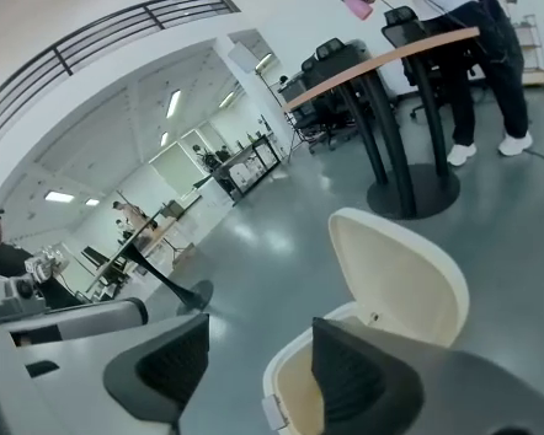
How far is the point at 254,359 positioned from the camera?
749 mm

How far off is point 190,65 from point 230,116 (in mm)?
2261

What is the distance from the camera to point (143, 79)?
229.9 cm

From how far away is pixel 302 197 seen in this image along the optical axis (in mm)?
1726

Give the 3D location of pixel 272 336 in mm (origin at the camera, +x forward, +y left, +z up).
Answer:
(809, -9, -580)

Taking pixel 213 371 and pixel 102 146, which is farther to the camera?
pixel 102 146

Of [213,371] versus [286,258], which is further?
[286,258]

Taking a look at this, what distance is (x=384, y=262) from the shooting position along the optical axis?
0.553ft

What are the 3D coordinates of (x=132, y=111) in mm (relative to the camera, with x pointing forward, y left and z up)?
(2717, 2566, 2053)

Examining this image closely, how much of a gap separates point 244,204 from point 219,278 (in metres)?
1.27

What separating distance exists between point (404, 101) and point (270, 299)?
10.098ft

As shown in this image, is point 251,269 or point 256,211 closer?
point 251,269

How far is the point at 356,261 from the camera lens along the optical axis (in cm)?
23.7

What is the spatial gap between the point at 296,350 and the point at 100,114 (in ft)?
12.74

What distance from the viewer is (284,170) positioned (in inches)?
104.76

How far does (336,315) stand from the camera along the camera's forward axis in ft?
1.11

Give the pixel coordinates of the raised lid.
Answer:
[398,275]

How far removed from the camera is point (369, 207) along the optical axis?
3.573ft
